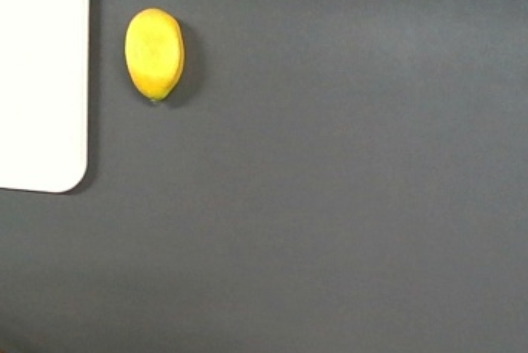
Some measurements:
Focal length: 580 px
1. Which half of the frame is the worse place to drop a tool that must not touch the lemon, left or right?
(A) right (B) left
(B) left
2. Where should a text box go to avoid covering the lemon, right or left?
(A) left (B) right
(B) right
